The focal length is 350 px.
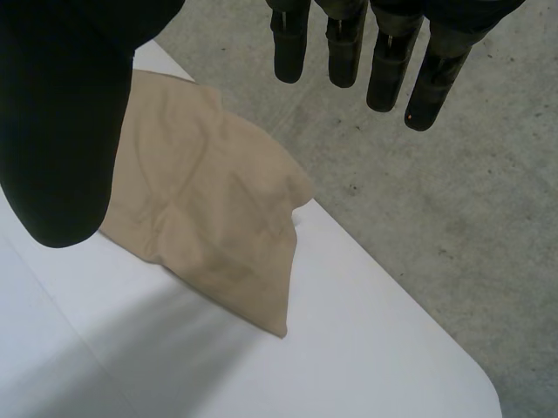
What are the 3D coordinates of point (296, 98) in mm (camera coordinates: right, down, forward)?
(41, -221, 708)

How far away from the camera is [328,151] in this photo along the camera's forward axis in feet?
2.293

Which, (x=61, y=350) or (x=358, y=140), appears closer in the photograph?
(x=61, y=350)

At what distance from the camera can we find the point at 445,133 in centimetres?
60.0

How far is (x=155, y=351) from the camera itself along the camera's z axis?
292 millimetres

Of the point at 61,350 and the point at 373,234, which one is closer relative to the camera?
the point at 61,350

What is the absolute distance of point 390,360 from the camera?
1.597 feet

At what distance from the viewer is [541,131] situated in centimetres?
53.9

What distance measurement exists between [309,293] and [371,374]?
13.0 cm

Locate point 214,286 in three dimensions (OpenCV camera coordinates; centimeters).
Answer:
(-6.4, 8.5, 36.2)

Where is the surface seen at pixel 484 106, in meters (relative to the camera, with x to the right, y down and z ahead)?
(0.347, -0.166, 0.567)

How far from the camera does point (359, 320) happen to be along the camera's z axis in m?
0.508

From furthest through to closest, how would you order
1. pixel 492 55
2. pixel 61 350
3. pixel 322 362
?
pixel 492 55, pixel 322 362, pixel 61 350

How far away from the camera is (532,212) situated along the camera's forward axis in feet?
1.850

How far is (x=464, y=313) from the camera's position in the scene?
0.641 m

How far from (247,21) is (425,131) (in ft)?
1.420

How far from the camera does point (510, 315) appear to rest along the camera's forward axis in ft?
1.988

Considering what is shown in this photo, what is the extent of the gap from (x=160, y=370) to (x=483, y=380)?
0.602 meters

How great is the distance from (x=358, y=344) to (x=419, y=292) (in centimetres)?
26.3

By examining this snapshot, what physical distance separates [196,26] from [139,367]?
0.742 metres

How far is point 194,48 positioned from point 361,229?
1.827 ft

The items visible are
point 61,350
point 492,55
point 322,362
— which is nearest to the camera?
point 61,350

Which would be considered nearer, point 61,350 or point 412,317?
point 61,350
